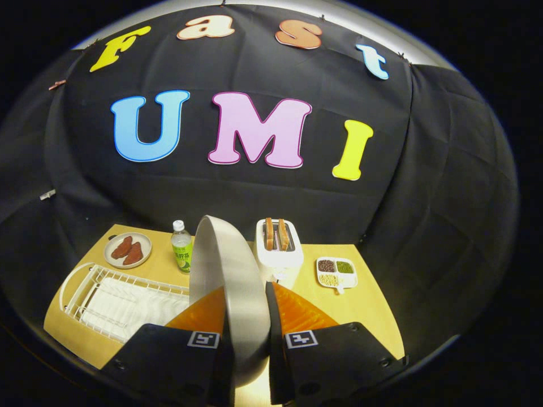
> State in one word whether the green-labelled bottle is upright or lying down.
Upright
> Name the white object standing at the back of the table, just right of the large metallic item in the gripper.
It is a toaster with slices of bread in it.
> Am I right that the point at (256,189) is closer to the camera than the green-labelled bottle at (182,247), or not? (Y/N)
N.
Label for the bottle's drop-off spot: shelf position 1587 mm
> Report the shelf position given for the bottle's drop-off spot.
1587 mm
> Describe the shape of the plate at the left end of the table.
Round
